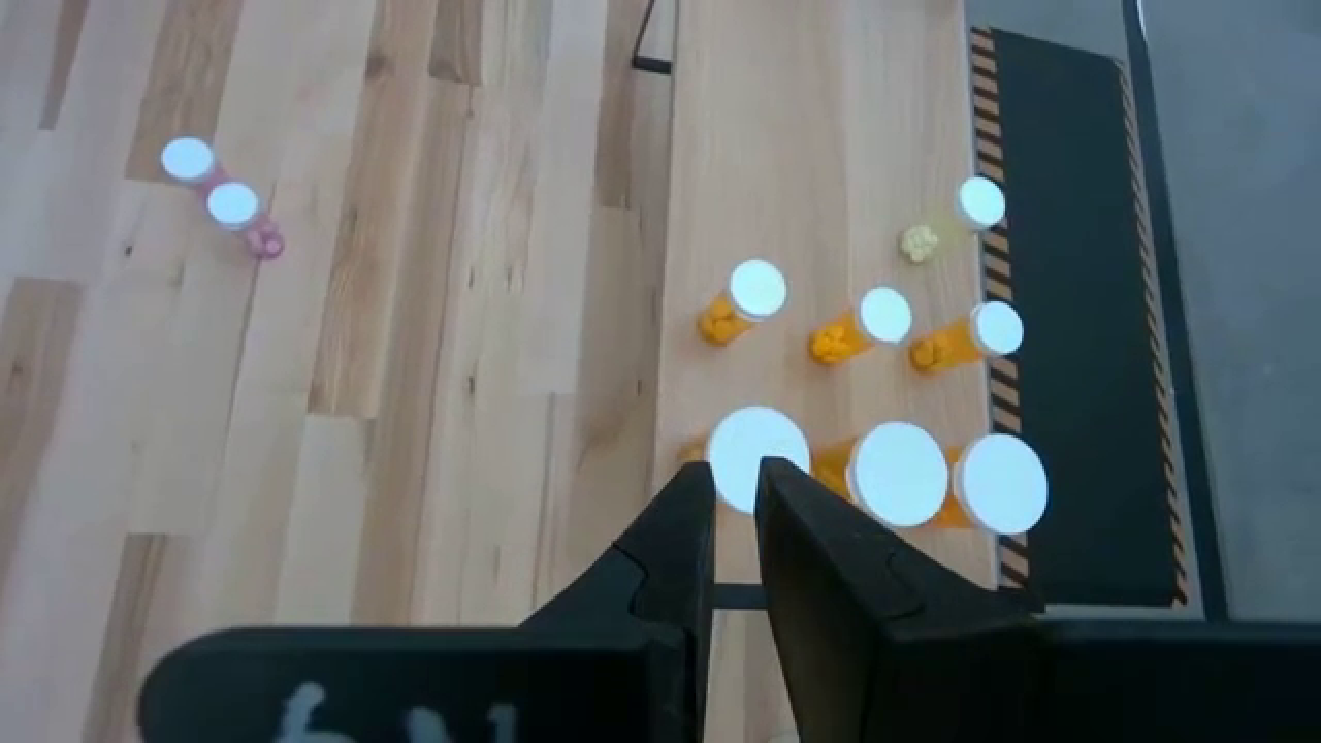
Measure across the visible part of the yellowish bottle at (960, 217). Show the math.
Real span ~ 6.5 cm
Opposite edges: (911, 259), (998, 187)
Apparent span = sqrt((998 - 911)**2 + (259 - 187)**2) = 113 px
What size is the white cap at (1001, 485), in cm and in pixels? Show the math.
Real span ~ 4.5 cm
Opposite edges: (1001, 434), (1001, 533)
Apparent span = 533 - 434 = 99 px
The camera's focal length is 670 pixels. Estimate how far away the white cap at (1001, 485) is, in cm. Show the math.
Depth = focal length * real span / apparent span = 670 * 4.5 / 99 = 30.5 cm
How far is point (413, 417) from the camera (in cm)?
45.0
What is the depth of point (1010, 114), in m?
1.76
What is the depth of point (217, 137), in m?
0.46
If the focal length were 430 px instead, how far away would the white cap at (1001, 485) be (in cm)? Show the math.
Depth = focal length * real span / apparent span = 430 * 4.5 / 99 = 19.5 cm
